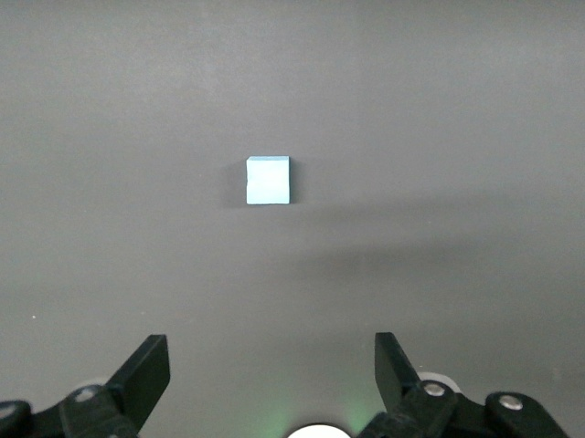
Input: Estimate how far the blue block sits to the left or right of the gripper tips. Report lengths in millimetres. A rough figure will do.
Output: left: 26
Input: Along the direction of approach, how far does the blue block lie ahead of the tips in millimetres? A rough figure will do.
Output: 333
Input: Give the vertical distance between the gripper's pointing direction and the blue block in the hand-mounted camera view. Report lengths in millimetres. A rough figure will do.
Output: up: 92
